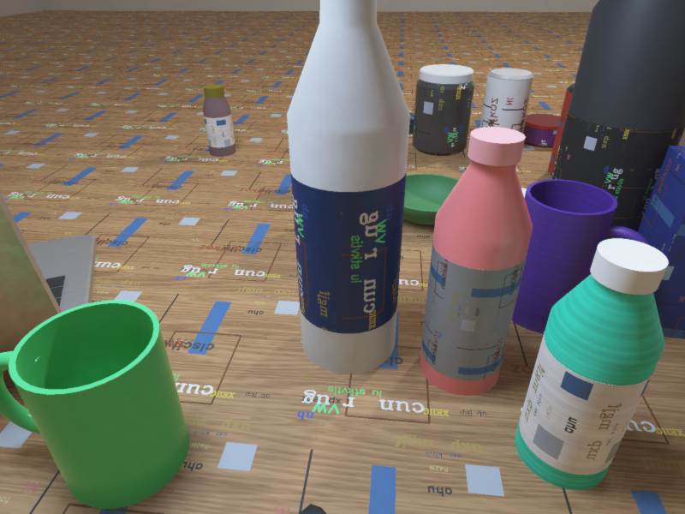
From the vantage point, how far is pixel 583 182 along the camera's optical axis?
40.2 centimetres

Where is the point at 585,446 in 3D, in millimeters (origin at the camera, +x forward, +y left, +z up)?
(262, -133, -104)

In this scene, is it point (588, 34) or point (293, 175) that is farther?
point (588, 34)

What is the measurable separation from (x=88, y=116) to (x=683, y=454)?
3.484ft

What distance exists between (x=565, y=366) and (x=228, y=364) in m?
0.24

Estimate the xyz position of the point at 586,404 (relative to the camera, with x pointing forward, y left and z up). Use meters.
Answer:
(0.247, -0.127, -0.076)

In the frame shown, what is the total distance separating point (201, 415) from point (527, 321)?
269mm

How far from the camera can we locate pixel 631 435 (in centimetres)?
31.5

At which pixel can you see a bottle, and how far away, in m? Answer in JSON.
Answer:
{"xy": [218, 122], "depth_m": 0.734}

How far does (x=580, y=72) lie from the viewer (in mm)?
388

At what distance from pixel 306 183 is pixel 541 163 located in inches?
21.86

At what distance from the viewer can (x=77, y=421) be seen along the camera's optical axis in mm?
235

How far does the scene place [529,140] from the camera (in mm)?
793

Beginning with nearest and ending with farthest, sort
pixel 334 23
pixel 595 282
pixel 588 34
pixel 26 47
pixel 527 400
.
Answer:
1. pixel 595 282
2. pixel 334 23
3. pixel 527 400
4. pixel 588 34
5. pixel 26 47

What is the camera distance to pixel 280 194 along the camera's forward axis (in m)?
0.64

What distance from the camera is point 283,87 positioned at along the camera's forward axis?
1.17 m

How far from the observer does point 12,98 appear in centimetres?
109.8

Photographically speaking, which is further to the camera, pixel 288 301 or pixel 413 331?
pixel 288 301

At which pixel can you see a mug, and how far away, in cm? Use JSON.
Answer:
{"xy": [109, 417], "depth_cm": 24.1}
